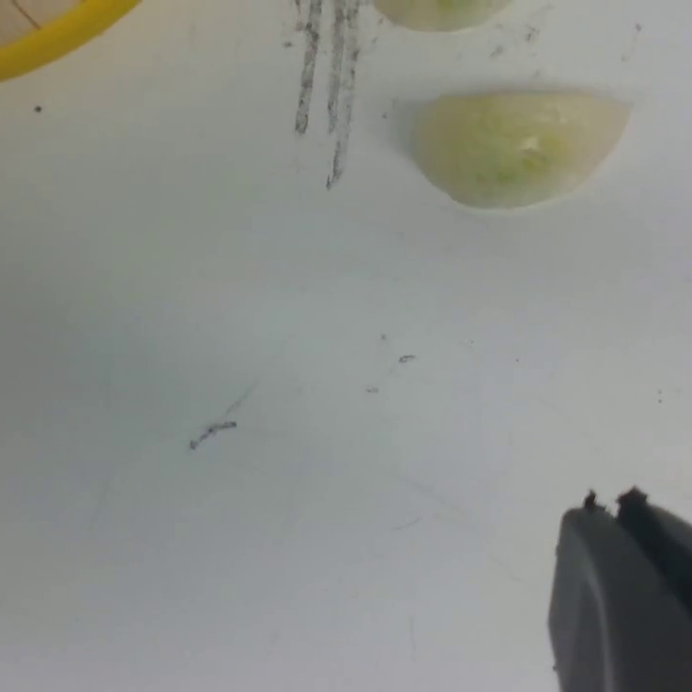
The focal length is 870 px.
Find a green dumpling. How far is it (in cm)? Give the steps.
Position in the image: (515, 145)
Opposite edges: (410, 151), (613, 147)
Span in the image = √((613 - 410)² + (151 - 147)²) = 203 px
Actual span ≈ 5.4 cm
Depth = focal length · actual span / span in the image = 870 · 5.4 / 203 = 23.1 cm
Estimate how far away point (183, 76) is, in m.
0.28
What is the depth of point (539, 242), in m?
0.24
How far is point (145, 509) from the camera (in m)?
0.26
